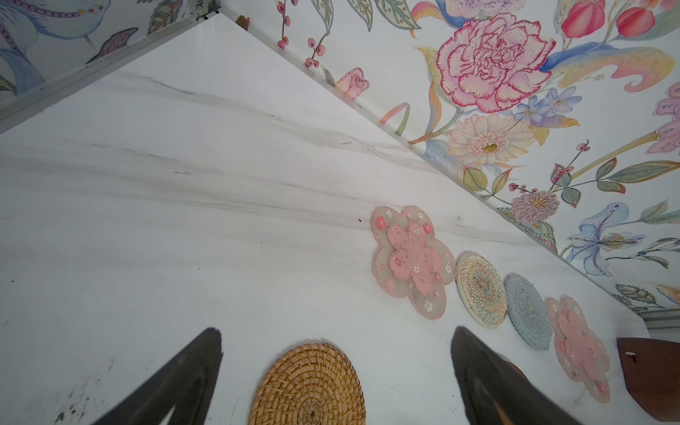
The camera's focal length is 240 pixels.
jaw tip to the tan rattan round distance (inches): 6.3
